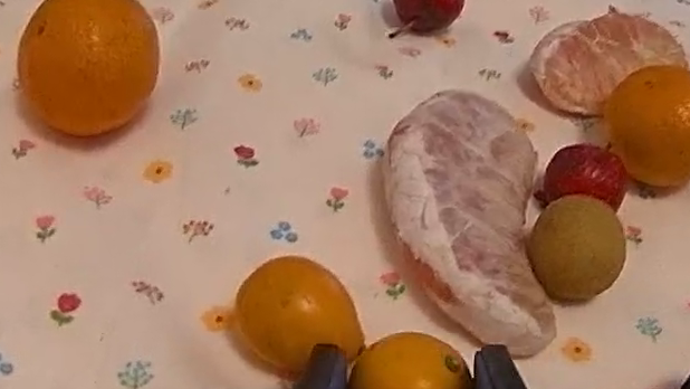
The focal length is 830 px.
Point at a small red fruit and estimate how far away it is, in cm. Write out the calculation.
Position in the image: (581, 170)
Edges: (545, 172), (627, 178)
Size in pixels = sqrt((627 - 545)**2 + (178 - 172)**2) = 82 px
Physical size ~ 2.3 cm
Distance = focal length * physical size / size in pixels = 830 * 2.3 / 82 = 23.3 cm
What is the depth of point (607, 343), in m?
0.207
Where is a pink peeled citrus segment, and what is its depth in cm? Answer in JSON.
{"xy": [457, 170], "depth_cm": 21.6}
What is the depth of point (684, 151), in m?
0.244
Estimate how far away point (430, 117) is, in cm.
22.4
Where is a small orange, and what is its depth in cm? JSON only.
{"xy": [90, 54], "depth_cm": 20.1}
